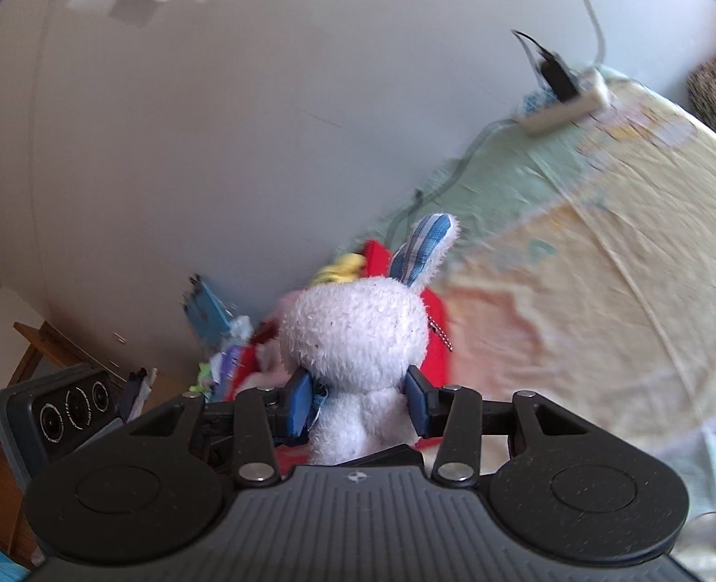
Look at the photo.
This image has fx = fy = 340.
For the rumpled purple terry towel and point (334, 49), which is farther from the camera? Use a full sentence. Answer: No rumpled purple terry towel in view, so I can't say.
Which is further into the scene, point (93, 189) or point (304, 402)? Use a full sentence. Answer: Of point (93, 189) and point (304, 402), the one farther from the camera is point (93, 189).
